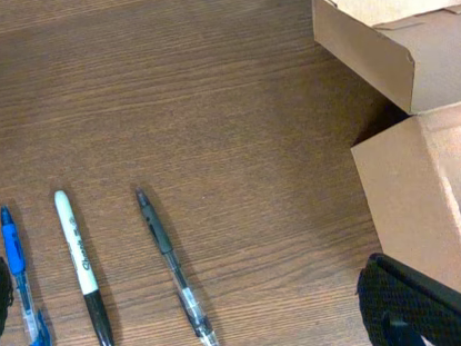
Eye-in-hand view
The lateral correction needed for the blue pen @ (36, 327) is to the left.
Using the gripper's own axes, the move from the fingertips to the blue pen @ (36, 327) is 12.3 cm to the left, 18.3 cm down and 12.2 cm forward.
